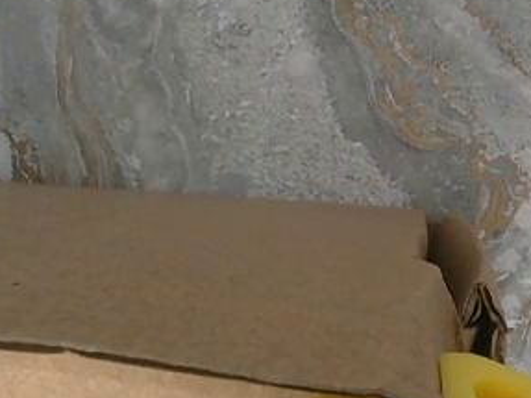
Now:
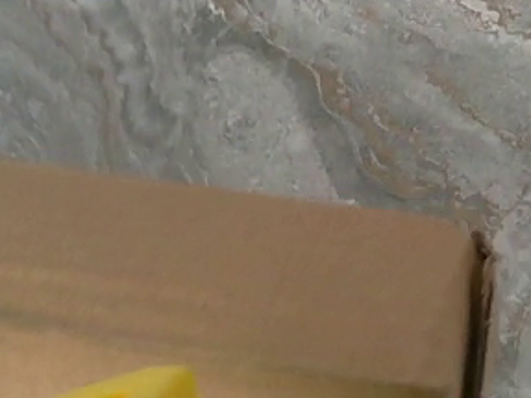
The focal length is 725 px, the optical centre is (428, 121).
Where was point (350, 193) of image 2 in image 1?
[358, 134]
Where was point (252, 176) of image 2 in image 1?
[243, 97]
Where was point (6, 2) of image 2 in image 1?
out of view
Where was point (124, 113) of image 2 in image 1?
out of view
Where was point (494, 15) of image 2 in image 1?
out of view
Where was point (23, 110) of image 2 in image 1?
out of view
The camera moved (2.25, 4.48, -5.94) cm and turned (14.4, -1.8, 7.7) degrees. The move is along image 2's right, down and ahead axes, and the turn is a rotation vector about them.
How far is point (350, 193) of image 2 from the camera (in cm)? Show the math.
Same point in image 1: (358, 134)
Lens distortion: small
Without the rotation = (358, 134) rotated by (-14.4, 1.8, -7.7) degrees = (394, 328)
Parallax in y = 328 - 193 = 135 px
Pixels from centre = 328 - 121 = 207 px
Depth = (focal length × move down - pixels from centre × move ahead) / parallax = (725 × 4.48 - 207 × (-5.94)) / 135 = (3248 - (-1229.58)) / 135 = 4477.58 / 135 = 33.2 cm
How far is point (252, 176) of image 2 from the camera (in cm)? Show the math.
Same point in image 1: (243, 97)
Lens distortion: small
Without the rotation = (243, 97) rotated by (-14.4, 1.8, -7.7) degrees = (273, 305)
Parallax in y = 305 - 176 = 129 px
Pixels from centre = 305 - 121 = 184 px
Depth = (focal length × move down - pixels from centre × move ahead) / parallax = (725 × 4.48 - 184 × (-5.94)) / 129 = (3248 - (-1092.96)) / 129 = 4340.96 / 129 = 33.7 cm
